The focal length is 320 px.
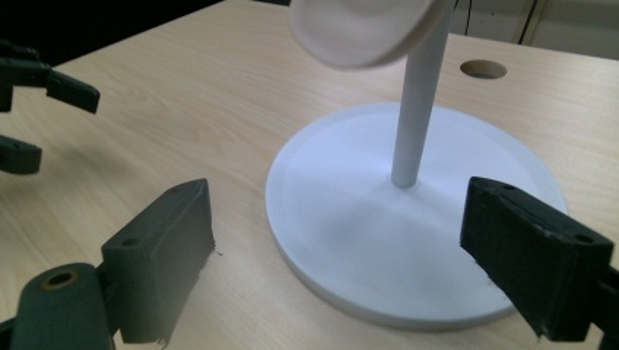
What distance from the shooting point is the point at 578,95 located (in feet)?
1.022

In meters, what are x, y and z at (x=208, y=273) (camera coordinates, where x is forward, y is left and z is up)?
(0.207, 0.066, -0.065)

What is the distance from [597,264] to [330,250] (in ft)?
0.482

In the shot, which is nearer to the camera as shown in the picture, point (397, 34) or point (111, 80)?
point (397, 34)

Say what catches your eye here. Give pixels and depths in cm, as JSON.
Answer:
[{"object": "spoon bowl", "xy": [358, 28], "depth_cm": 15.2}, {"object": "thin pole", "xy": [419, 110], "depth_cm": 18.8}]

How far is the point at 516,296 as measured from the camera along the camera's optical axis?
0.078 meters

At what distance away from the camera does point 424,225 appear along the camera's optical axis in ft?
0.679

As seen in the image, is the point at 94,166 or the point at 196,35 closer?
the point at 94,166

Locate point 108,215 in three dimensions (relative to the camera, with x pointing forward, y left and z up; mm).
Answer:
(254, 161, -33)

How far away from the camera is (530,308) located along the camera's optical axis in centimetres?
7.3

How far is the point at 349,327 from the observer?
0.176 metres

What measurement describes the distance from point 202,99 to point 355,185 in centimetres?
23.3

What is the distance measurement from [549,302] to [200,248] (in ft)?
0.278

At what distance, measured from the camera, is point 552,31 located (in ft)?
4.063

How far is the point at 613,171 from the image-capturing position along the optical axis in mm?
238

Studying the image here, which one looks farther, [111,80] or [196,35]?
[196,35]

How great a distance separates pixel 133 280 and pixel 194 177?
223mm

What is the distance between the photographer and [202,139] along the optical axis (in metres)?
0.316
